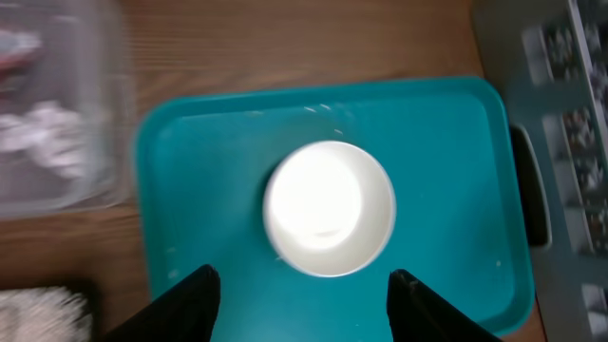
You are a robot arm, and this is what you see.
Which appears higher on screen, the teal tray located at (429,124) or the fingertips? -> the teal tray located at (429,124)
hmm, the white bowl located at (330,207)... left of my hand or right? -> right
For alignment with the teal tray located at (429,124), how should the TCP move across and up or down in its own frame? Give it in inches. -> right by 5.7; down by 1.4
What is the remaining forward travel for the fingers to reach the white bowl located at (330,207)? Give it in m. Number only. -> 0.197
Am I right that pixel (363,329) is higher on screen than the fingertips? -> no
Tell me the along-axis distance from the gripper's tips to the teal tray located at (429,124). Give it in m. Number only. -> 0.278
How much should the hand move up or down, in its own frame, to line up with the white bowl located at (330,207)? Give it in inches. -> down by 3.9
